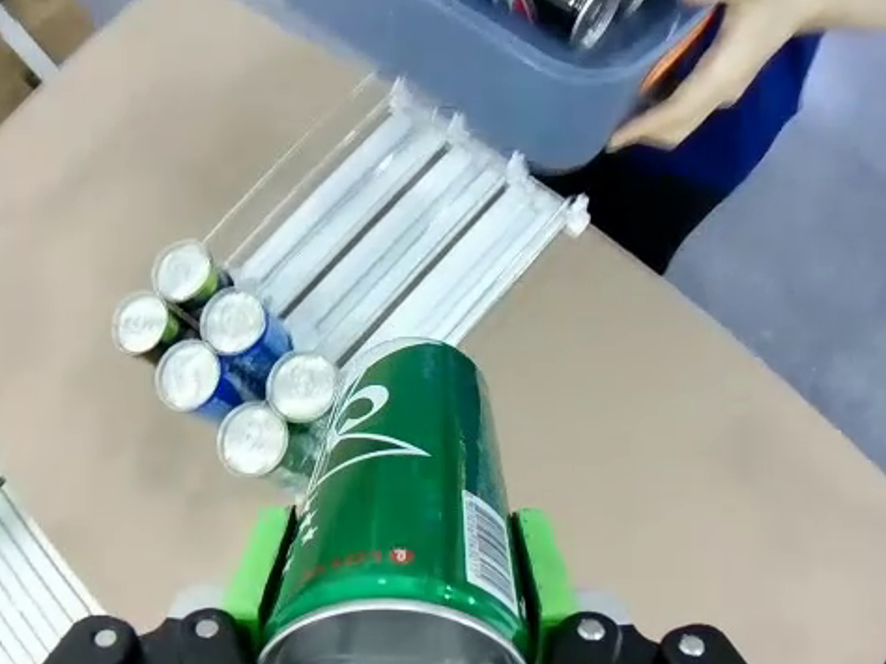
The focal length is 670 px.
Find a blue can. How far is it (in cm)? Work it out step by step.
Position in the image: (240, 330)
Endpoints: (224, 360), (272, 315)
Apparent size = sqrt((272 - 224)**2 + (360 - 315)**2) = 66 px
Real size ~ 4.9 cm
Depth = focal length * real size / apparent size = 670 * 4.9 / 66 = 49.7 cm
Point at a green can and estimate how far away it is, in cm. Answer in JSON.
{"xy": [395, 653], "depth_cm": 10.0}
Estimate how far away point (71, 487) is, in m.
0.63
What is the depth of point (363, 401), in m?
0.17
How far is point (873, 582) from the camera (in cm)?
49.4
